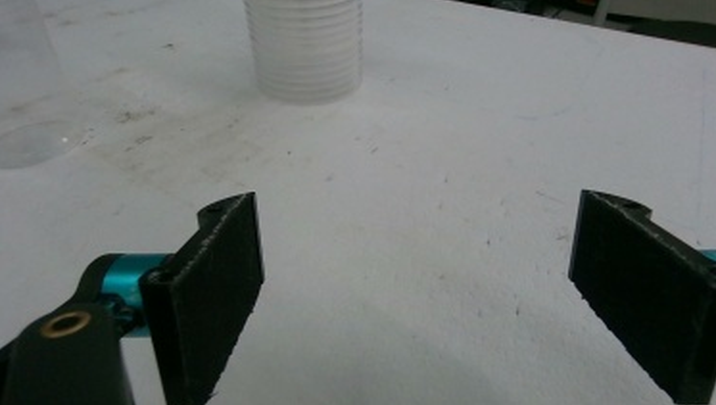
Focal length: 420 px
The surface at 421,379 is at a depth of 126 millimetres.
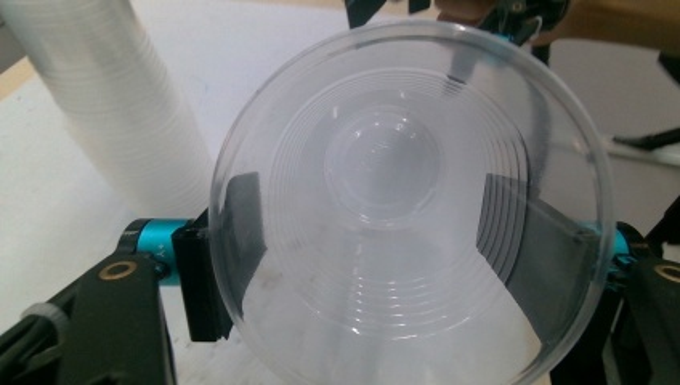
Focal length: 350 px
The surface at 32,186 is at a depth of 291 millimetres.
